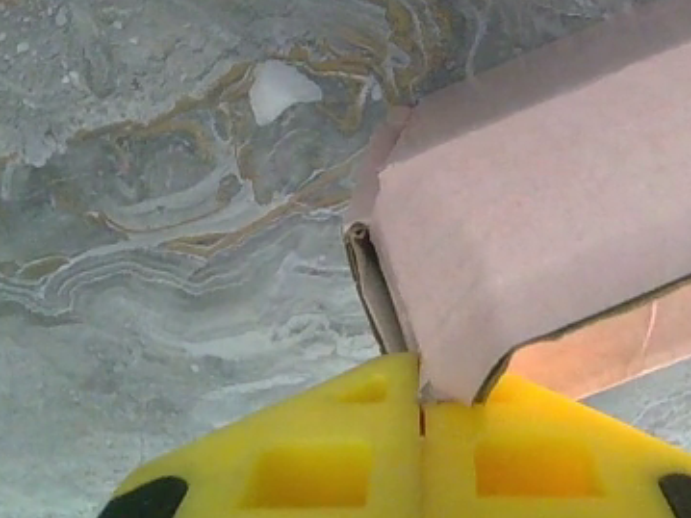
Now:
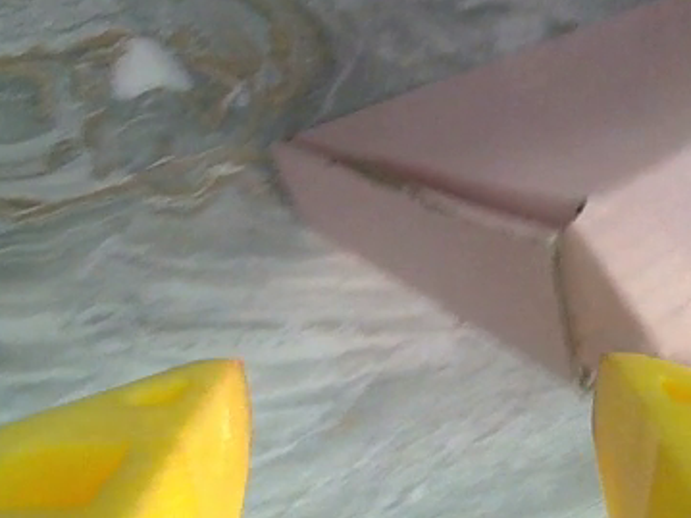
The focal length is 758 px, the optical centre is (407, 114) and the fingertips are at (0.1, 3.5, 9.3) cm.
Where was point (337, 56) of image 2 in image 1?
[467, 14]
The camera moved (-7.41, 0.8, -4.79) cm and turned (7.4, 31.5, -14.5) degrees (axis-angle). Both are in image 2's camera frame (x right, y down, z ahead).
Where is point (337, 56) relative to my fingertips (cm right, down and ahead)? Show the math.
Match in image 1: (467, 14)
Lens distortion: small
Corrected for the turn = (467, 14) rotated by (-7.4, -31.5, 14.5) degrees = (41, 71)
Shift in x = 41 − 337 = -296 px
Pixels from centre = 41 − 407 = -366 px
Depth = (focal length × move right − pixels from centre × move ahead) / shift = (758 × (-7.41) − (-366) × (-4.79)) / (-296) = (-5616.78 − 1753.14) / (-296) = -7369.92 / (-296) = 24.9 cm
Right of the camera = (x − centre x) × depth / focal length = (337 − 407) × 24.9 / 758 = -2.3 cm
Down from the camera = (y − centre y) × depth / focal length = (56 − 114) × 24.9 / 758 = -1.9 cm
Offset = (right, down, depth) − fingertips = (-2.3, -1.9, 24.9) − (0.1, 3.5, 9.3) = (-2.4, -5.4, 15.6) cm
If I closed now, would that point be between the fingertips? no
